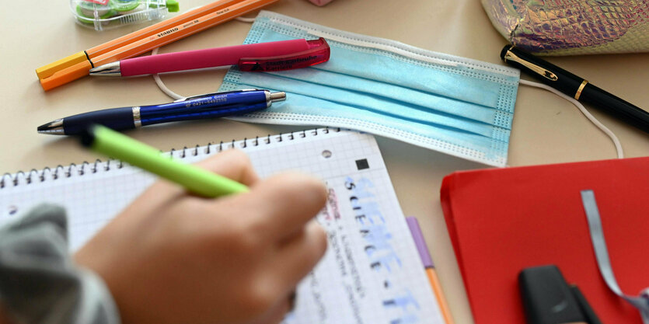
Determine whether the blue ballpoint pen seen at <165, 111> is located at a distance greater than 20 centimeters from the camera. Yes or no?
Yes

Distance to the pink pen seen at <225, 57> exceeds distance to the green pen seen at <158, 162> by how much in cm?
Approx. 16.9 centimeters

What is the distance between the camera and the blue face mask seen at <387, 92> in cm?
Approx. 50.7 centimeters

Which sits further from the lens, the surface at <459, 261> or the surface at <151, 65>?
The surface at <151, 65>

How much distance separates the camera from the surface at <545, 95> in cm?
Approx. 51.5 centimeters

